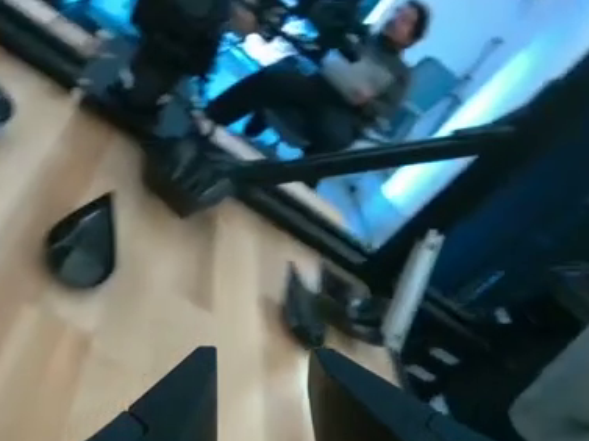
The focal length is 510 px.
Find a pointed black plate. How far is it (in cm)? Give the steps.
Pixel: (80, 243)
Opposite edges: (46, 241), (114, 241)
Size in pixels = 114 - 46 = 68 px
Actual size ≈ 4.7 cm
Depth = focal length * actual size / size in pixels = 510 * 4.7 / 68 = 35.2 cm
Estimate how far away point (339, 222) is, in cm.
72.1
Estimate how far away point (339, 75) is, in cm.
255.7
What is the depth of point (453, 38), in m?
3.704
